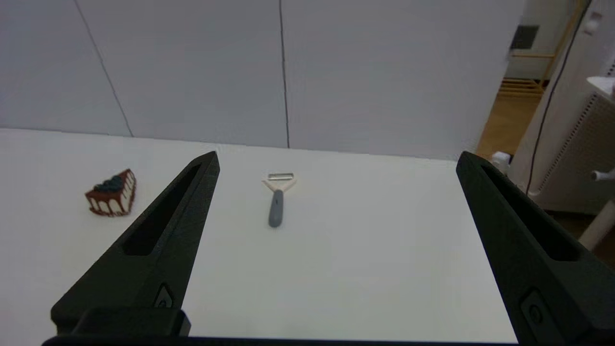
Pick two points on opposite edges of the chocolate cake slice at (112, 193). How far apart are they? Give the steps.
Actual size ≈ 6.9 cm
Opposite edges: (105, 180), (124, 215)
Size in pixels = √((124 − 105)² + (215 − 180)²) = 40 px
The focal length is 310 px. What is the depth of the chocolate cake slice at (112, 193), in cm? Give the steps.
Distance from the camera = focal length × actual size / size in pixels = 310 × 6.9 / 40 = 53.5 cm
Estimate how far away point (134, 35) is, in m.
0.585
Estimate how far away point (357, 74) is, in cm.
57.7
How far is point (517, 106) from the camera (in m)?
2.456
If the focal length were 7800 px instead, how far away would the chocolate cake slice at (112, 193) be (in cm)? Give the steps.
Distance from the camera = focal length × actual size / size in pixels = 7800 × 6.9 / 40 = 1345.5 cm
